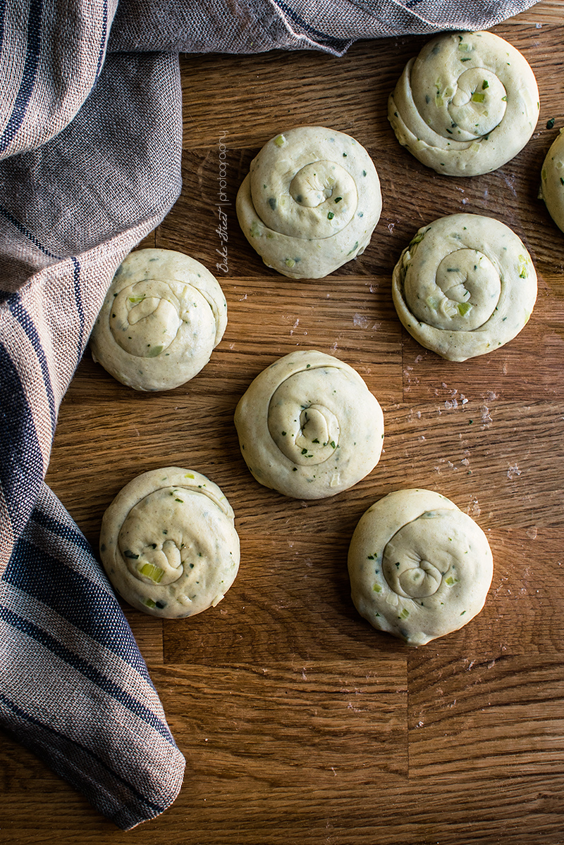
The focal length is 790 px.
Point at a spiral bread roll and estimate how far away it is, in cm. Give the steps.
Pixel: (418, 565)
Edges: (399, 491), (436, 636)
Size in the image = √((436 − 399)² + (636 − 491)²) = 150 px
Actual size ≈ 7.2 cm
Depth = focal length × actual size ÷ size in the image = 790 × 7.2 ÷ 150 = 37.9 cm
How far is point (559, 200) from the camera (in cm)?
39.0
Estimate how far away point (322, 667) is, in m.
0.395
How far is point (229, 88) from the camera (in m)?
0.397
